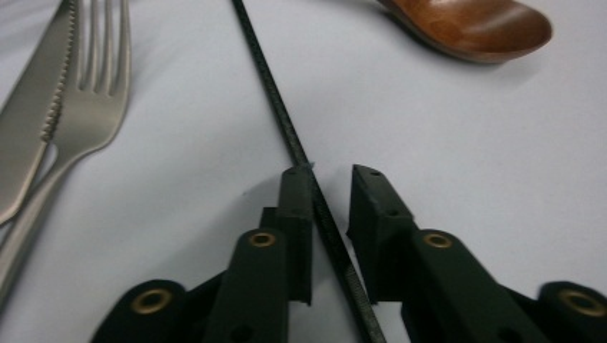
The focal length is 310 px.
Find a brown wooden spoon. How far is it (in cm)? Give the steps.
Location: (473, 25)
Edge pixels: (411, 32), (551, 32)
Apparent span = 551 - 411 = 140 px
Physical span ≈ 6.1 cm
Depth = focal length × physical span / apparent span = 310 × 6.1 / 140 = 13.5 cm
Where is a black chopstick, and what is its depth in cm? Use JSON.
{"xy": [277, 100], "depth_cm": 13.2}
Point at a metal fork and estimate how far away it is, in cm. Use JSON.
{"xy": [100, 92], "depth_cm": 12.5}
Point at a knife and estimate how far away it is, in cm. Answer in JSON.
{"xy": [36, 107], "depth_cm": 11.7}
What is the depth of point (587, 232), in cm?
12.4
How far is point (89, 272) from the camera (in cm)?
10.4
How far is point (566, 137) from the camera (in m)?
0.139
